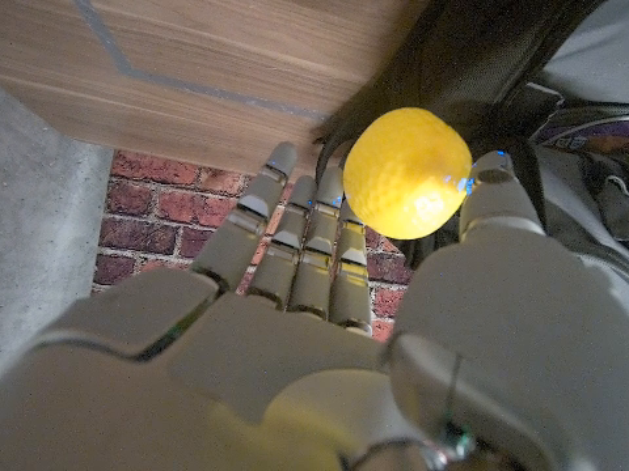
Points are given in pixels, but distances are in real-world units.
Q1. How far would I have to move to get from the spot at pixel (190, 109) to the spot at pixel (54, 266) in a straight line?
A1. 44.5cm

Q2. Which one's nearer, the spot at pixel (190, 109) or the spot at pixel (258, 166)?
A2. the spot at pixel (190, 109)

Q3. what depth is the spot at pixel (54, 266) at
A3. 62.5cm

Q4. Now determine: the spot at pixel (95, 87) or the spot at pixel (89, 24), which is farther from the camera?
A4. the spot at pixel (95, 87)

Q5. The spot at pixel (8, 225) is it farther from camera than the spot at pixel (30, 32)?
A5. yes

